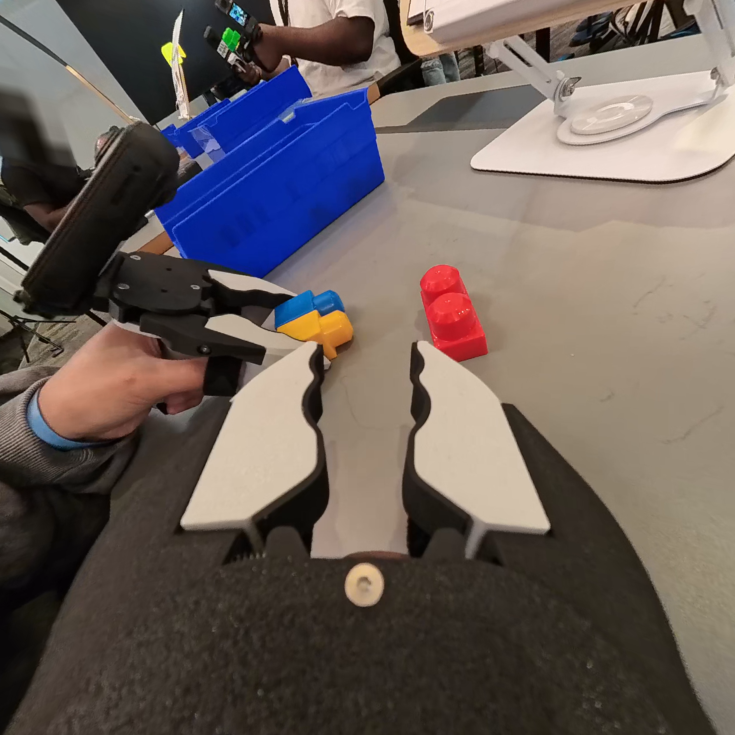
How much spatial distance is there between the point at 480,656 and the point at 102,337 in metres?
0.273

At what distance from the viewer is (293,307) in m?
0.276

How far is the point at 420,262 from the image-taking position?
295mm

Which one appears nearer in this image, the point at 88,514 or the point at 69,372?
the point at 69,372

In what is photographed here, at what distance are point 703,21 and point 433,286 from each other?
22.8 centimetres

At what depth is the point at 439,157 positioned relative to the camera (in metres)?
0.423

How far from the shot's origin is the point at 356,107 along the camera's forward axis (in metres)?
0.369

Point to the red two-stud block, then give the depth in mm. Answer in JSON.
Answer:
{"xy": [454, 314], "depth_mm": 185}

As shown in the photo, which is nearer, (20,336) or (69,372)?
(69,372)

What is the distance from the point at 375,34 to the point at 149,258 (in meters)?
1.353

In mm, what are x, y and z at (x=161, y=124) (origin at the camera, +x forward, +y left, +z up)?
(3131, 2038, 2419)

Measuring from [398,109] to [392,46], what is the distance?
797 millimetres

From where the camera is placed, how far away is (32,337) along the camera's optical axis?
3502mm

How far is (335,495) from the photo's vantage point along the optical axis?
18.7 centimetres

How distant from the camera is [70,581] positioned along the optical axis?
0.263 metres

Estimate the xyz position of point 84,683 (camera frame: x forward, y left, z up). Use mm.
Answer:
(43, 38, -43)

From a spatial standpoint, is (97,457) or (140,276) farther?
(97,457)

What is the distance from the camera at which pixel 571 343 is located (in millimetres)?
185
